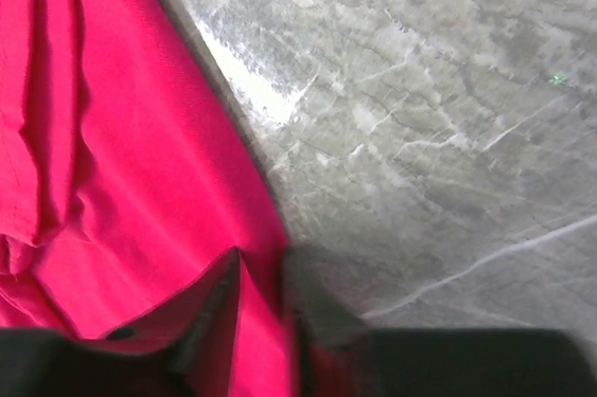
jaw tip to the fabric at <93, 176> distance (millimetres) = 76
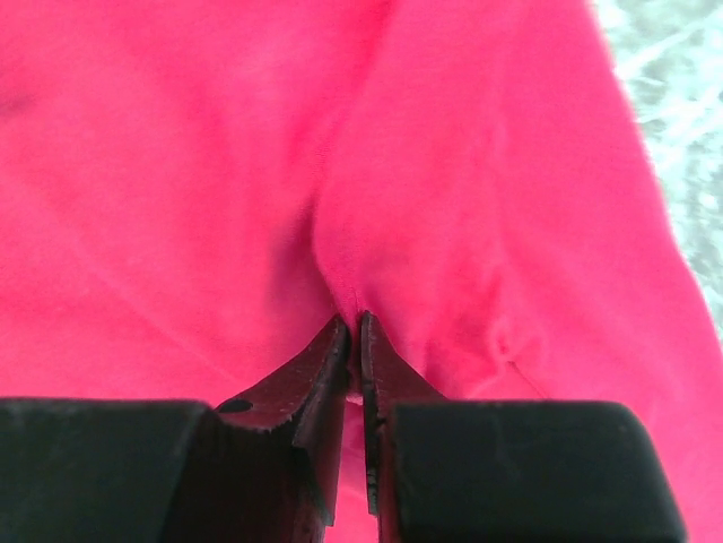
jaw tip to the fabric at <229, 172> distance (millimetres) = 62
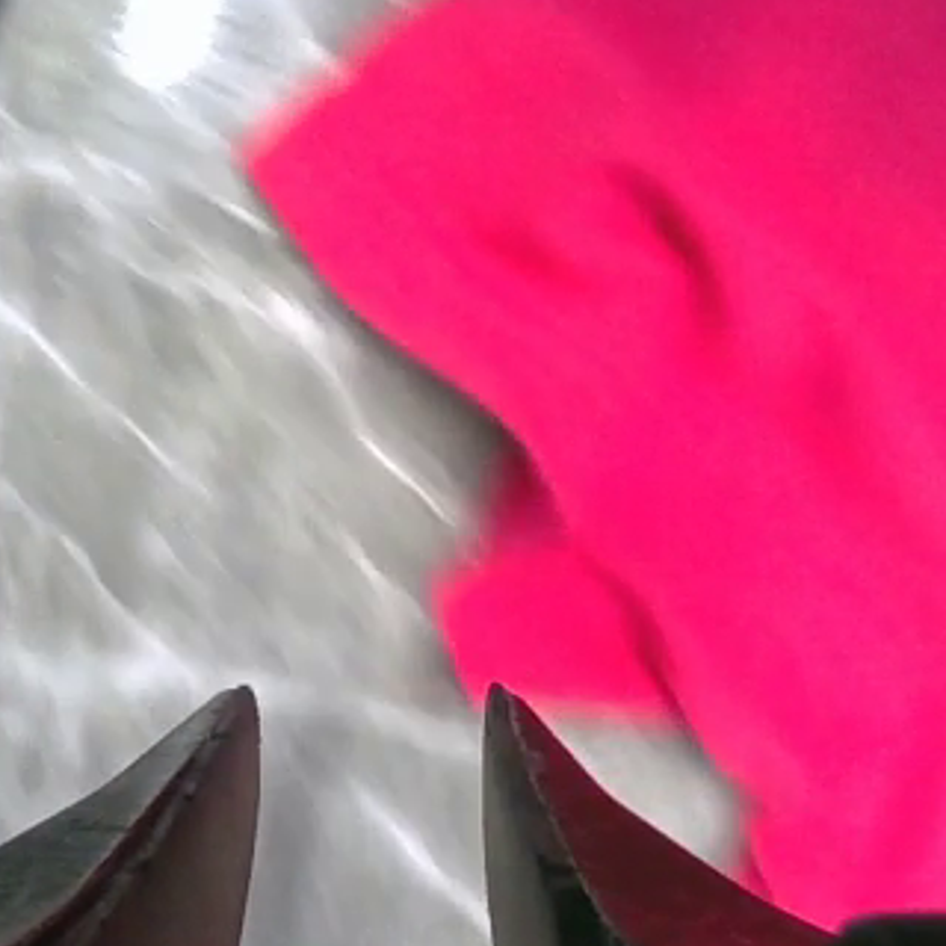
jaw tip to the crimson cloth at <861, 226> distance (millimetres) = 123
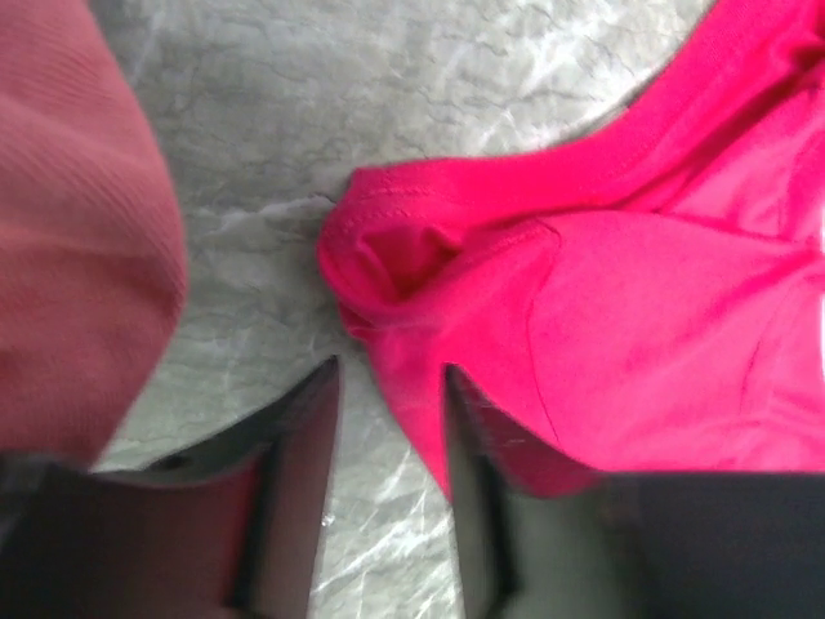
jaw tip to the fabric at <623, 280> distance (millimetres) = 112
